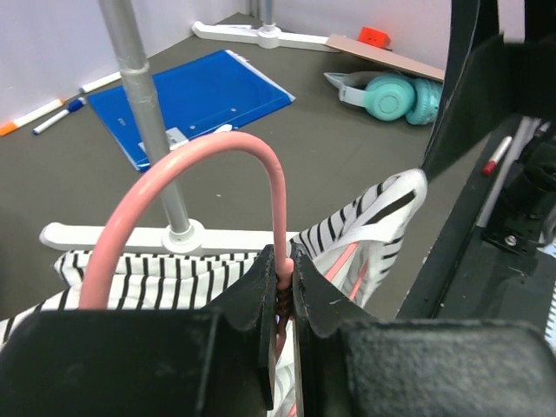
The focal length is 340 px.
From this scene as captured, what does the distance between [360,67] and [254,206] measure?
454 mm

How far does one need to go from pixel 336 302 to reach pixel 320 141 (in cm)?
54.1

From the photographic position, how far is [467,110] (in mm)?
202

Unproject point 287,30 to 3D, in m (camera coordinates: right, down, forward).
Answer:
(0.013, -0.480, 0.908)

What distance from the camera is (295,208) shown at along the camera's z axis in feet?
1.671

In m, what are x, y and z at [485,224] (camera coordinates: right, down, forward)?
(0.298, 0.023, 0.495)

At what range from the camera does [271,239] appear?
1.480ft

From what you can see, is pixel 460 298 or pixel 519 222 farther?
pixel 519 222

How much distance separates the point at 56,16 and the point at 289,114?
0.435m

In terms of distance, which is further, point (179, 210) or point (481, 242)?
point (481, 242)

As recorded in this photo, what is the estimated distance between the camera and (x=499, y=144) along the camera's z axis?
61.9 cm

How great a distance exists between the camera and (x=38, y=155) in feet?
1.839

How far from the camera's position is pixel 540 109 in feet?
0.662

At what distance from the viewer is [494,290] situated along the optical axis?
43.2 centimetres

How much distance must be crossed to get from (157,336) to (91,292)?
47 mm

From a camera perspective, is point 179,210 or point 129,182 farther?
point 129,182

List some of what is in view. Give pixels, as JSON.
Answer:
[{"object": "hook", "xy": [199, 156]}]

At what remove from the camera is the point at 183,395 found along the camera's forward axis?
3.0 cm
